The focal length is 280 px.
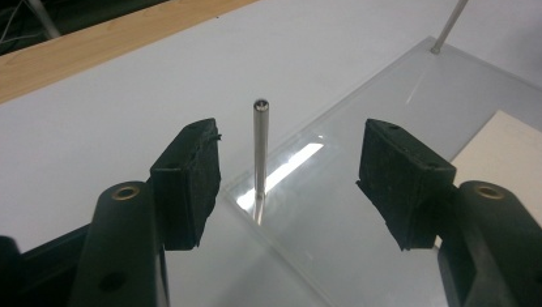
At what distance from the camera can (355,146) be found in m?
0.19

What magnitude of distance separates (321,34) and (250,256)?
0.22m

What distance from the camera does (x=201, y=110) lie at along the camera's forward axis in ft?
0.67

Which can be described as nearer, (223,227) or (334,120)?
(223,227)

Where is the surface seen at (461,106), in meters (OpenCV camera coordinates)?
(0.148, -0.037, 0.218)

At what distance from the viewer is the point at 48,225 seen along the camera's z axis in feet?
0.48

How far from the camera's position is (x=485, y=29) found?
29.6cm

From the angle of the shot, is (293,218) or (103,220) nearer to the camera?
(103,220)

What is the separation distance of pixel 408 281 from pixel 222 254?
0.300 ft

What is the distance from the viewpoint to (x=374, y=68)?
243 millimetres

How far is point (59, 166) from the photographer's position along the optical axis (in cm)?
16.9

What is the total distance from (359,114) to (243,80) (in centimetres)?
9.4

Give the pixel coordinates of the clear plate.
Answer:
[361, 212]

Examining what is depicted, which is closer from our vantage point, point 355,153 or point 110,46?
point 355,153

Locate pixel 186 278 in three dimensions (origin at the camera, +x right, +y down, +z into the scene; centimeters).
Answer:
(-4.0, 5.9, 13.3)

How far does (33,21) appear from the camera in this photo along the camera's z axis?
1.37 metres

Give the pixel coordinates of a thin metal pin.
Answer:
[259, 158]

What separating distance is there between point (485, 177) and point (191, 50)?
0.790 feet

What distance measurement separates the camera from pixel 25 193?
0.514ft
